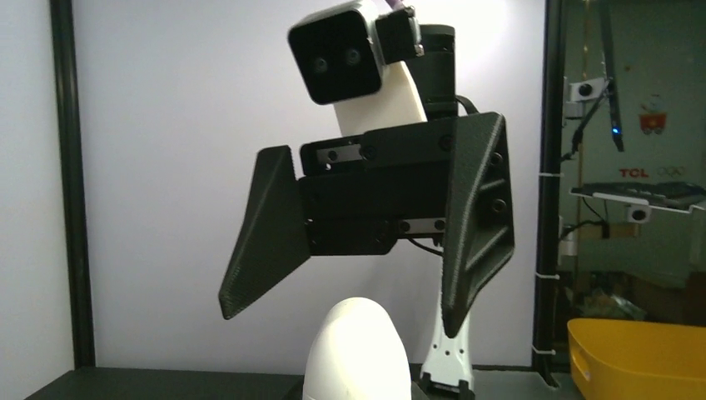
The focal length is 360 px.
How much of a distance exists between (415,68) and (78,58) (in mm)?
865

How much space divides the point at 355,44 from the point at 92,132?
850mm

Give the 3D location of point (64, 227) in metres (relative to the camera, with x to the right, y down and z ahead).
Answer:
(-0.636, 0.055, 0.781)

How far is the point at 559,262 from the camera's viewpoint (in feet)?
2.388

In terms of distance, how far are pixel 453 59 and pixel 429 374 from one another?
378mm

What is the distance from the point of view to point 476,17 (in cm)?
72.4

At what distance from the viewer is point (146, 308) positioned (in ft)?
2.678

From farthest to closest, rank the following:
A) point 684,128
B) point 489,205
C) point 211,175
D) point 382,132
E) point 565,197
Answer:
point 684,128, point 211,175, point 565,197, point 382,132, point 489,205

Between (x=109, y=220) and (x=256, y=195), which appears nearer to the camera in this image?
(x=256, y=195)

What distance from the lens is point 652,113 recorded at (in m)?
1.815

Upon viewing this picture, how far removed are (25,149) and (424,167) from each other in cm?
85.0

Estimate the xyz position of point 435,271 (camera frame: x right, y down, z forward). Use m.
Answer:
(0.170, 0.146, 0.772)

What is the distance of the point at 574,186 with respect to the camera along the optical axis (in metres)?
0.713

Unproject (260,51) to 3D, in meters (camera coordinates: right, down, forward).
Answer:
(-0.202, -0.319, 0.759)

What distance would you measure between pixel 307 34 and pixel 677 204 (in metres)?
0.661

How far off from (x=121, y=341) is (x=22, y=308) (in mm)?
206

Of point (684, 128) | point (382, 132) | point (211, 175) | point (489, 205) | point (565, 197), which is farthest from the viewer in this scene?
point (684, 128)

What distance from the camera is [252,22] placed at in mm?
755

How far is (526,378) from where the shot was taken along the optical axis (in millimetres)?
729

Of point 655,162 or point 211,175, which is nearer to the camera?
point 211,175

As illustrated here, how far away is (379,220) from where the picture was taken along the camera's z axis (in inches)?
7.88

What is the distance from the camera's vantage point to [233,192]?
78.6 cm

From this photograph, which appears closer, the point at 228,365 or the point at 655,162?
the point at 228,365
